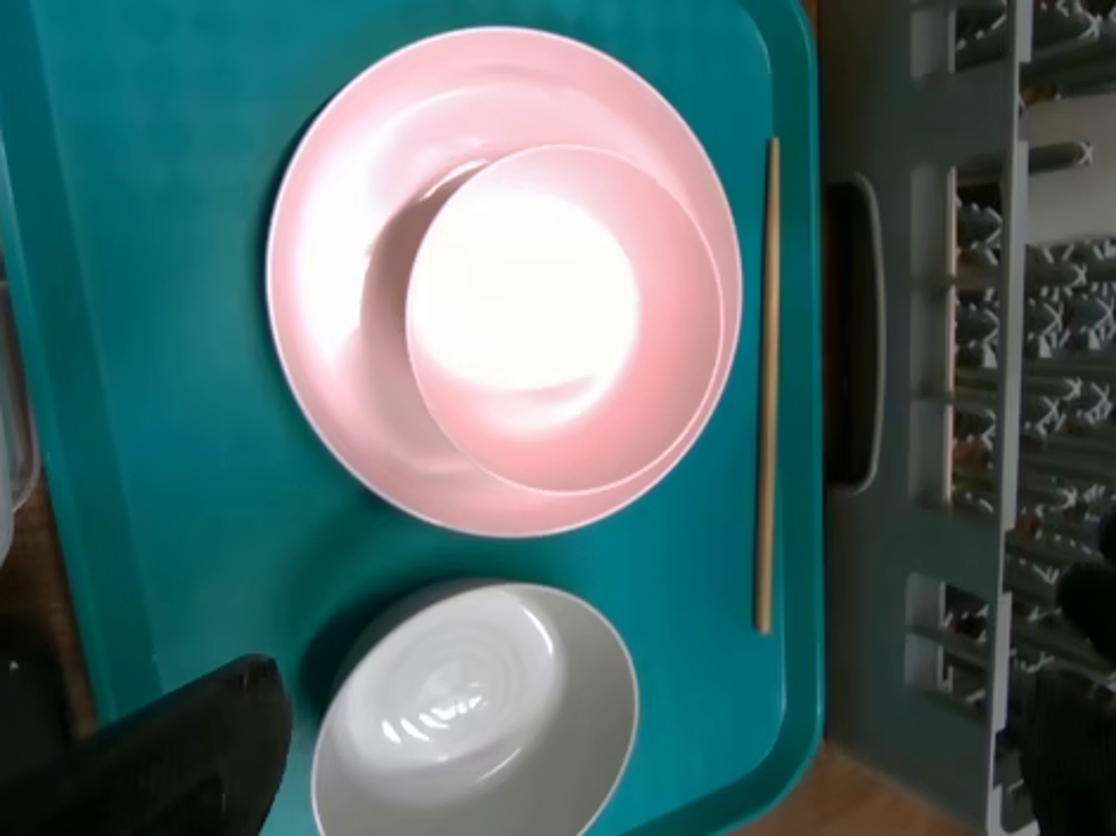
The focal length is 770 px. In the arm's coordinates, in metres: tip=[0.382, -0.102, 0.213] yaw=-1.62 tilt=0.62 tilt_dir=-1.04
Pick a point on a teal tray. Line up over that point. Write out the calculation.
Teal tray: pixel (152, 95)
Where the gripper would land: (359, 456)
Error right in the image ≈ -0.054 m
Error up in the image ≈ 0.114 m
Image right, in the arm's axes = (cos(yaw), sin(yaw)) = (cos(-1.62), sin(-1.62)) = (-0.049, -0.999)
Image up, in the arm's axes = (-sin(yaw), cos(yaw)) = (0.999, -0.049)
Move = error right · image right + error up · image up = -0.054 · (-0.049, -0.999) + 0.114 · (0.999, -0.049) = (0.117, 0.048) m
Goal = tip + move = (0.382, -0.102) + (0.117, 0.048) = (0.499, -0.054) m
Distance to move = √(0.117² + 0.048²) = 0.126 m
Lined up before moving (within 0.02 m)? 0.126 ≥ 0.02, so no
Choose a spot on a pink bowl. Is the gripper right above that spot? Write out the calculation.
Pink bowl: pixel (565, 309)
Where the gripper would land: (359, 456)
Error right in the image ≈ 0.083 m
Error up in the image ≈ 0.051 m
Image right, in the arm's axes = (cos(yaw), sin(yaw)) = (cos(-1.62), sin(-1.62)) = (-0.049, -0.999)
Image up, in the arm's axes = (-sin(yaw), cos(yaw)) = (0.999, -0.049)
Move = error right · image right + error up · image up = 0.083 · (-0.049, -0.999) + 0.051 · (0.999, -0.049) = (0.047, -0.085) m
Goal = tip + move = (0.382, -0.102) + (0.047, -0.085) = (0.429, -0.187) m
Distance to move = √(0.047² + (-0.085)²) = 0.097 m
Lined up (within 0.02 m)? 0.097 ≥ 0.02, so no
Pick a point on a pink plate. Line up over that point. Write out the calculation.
Pink plate: pixel (484, 93)
Where the gripper would land: (359, 456)
Error right in the image ≈ 0.051 m
Error up in the image ≈ 0.129 m
Image right, in the arm's axes = (cos(yaw), sin(yaw)) = (cos(-1.62), sin(-1.62)) = (-0.049, -0.999)
Image up, in the arm's axes = (-sin(yaw), cos(yaw)) = (0.999, -0.049)
Move = error right · image right + error up · image up = 0.051 · (-0.049, -0.999) + 0.129 · (0.999, -0.049) = (0.126, -0.057) m
Goal = tip + move = (0.382, -0.102) + (0.126, -0.057) = (0.508, -0.159) m
Distance to move = √(0.126² + (-0.057)²) = 0.138 m
Lined up before moving (within 0.02 m)? 0.138 ≥ 0.02, so no
